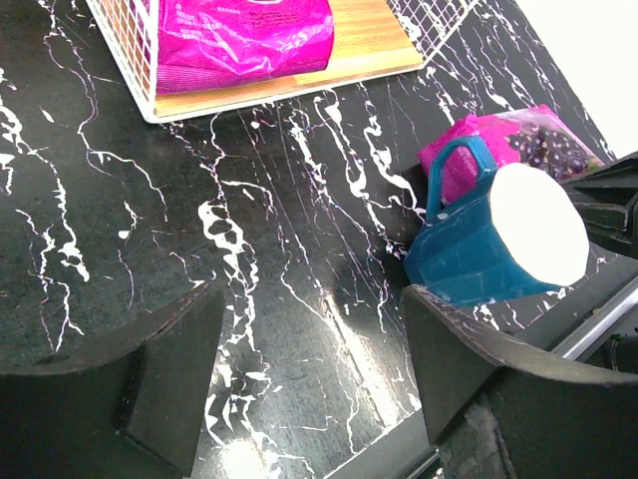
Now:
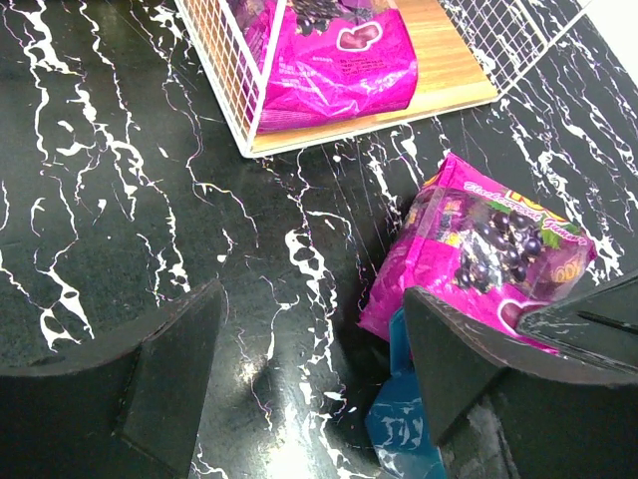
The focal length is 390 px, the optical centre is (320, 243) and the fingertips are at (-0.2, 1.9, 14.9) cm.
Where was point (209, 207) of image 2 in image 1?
[108, 178]
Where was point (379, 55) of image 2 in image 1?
[292, 8]
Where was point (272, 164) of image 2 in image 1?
[182, 130]
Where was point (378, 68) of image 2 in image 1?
[291, 22]
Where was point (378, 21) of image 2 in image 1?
out of view
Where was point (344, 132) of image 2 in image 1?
[262, 96]
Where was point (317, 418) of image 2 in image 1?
[239, 401]
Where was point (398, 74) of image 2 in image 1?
[312, 29]
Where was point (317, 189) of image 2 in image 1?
[234, 157]
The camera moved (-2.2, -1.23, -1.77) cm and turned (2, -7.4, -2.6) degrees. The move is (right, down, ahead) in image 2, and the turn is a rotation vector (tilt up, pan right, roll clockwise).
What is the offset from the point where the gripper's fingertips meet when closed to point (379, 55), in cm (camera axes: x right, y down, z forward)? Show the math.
Match in image 1: (292, 8)
Lens distortion: small
Corrected for the turn = (292, 8) rotated by (-2, 7.4, 2.6) degrees = (353, 26)
Shift in y = 26 - 55 = -29 px
Pixels from centre = 26 - 243 = -217 px
Depth = (focal length * move down - pixels from centre * move ahead) / shift = (390 * (-1.23) - (-217) * (-1.77)) / (-29) = (-479.7 - 384.09) / (-29) = -863.79 / (-29) = 29.8 cm
Right of the camera = (x - centre x) * depth / focal length = (379 - 320) * 29.8 / 390 = 4.5 cm
Down from the camera = (y - centre y) * depth / focal length = (55 - 243) * 29.8 / 390 = -14.4 cm
Offset = (right, down, depth) - fingertips = (4.5, -14.4, 29.8) - (-0.2, 1.9, 14.9) = (4.7, -16.3, 14.9) cm
Between the fingers? no
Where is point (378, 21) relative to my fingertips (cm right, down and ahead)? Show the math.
Match in image 1: out of view, so can't triangulate
Depth ≈ 30.7 cm
Right of the camera = (x - centre x) * depth / focal length = (378 - 320) * 30.7 / 390 = 4.6 cm
Down from the camera = (y - centre y) * depth / focal length = (21 - 243) * 30.7 / 390 = -17.5 cm
Offset = (right, down, depth) - fingertips = (4.6, -17.5, 30.7) - (-0.2, 1.9, 14.9) = (4.8, -19.4, 15.8) cm
Between the fingers? no
